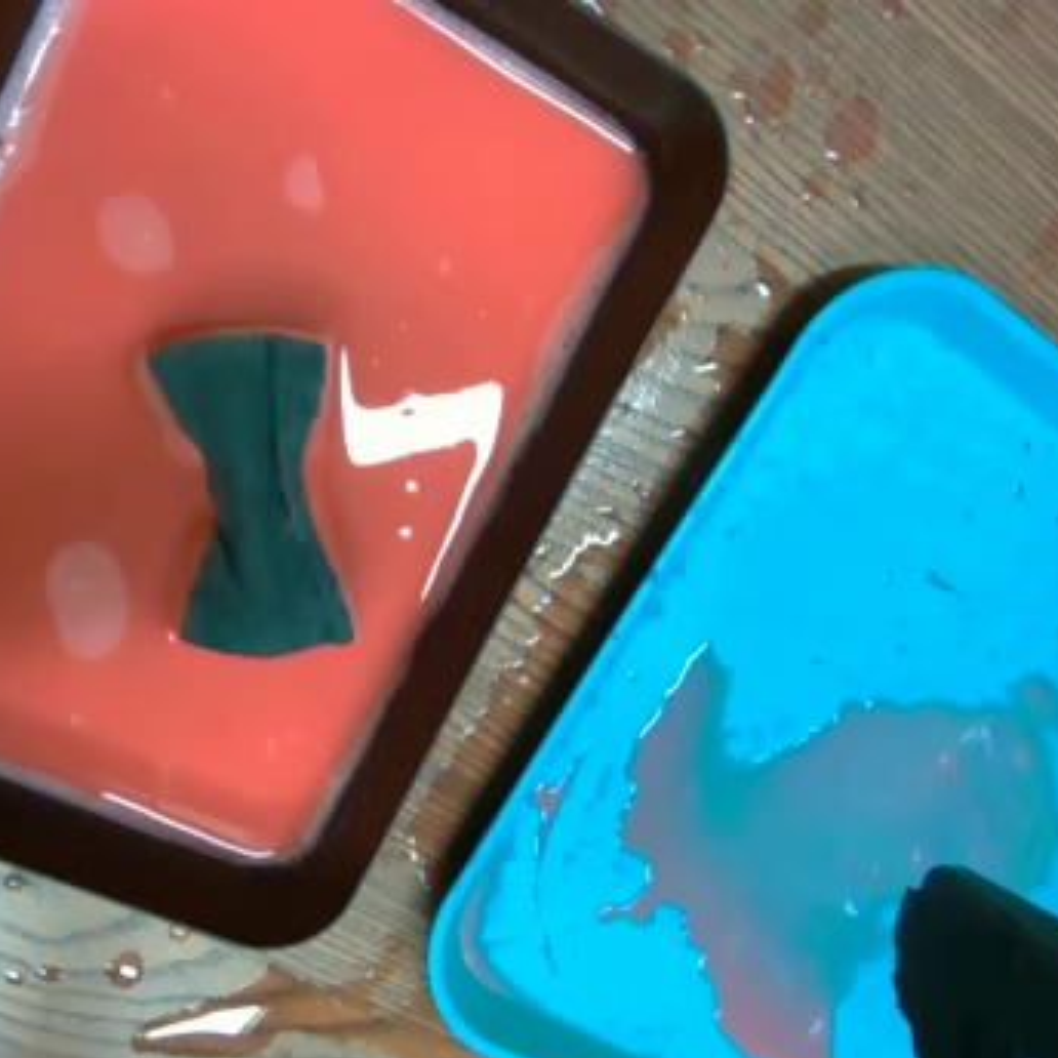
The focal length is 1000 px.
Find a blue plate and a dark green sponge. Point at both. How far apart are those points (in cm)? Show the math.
Blue plate: pixel (985, 650), depth ≈ 35.9 cm
Dark green sponge: pixel (241, 382), depth ≈ 26.4 cm
Difference in the image plane ≈ 26.4 cm
Depth difference = 35.9 - 26.4 = 9.5 cm
Distance = √(difference in the image plane² + depth difference²) = √(26.4² + 9.5²) = 28.1 cm
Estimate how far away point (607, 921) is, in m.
0.355
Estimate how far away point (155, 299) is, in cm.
28.1
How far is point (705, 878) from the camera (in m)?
0.358
